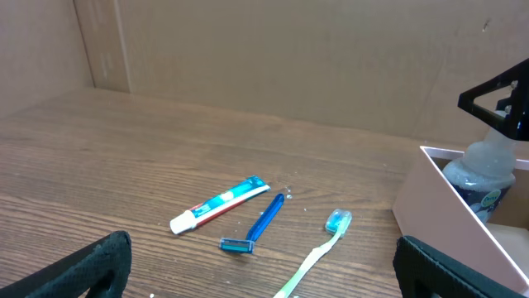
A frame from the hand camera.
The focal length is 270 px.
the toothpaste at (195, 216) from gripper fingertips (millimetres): 224
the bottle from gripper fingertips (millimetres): 291
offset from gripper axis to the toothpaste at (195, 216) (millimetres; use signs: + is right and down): -79, 127
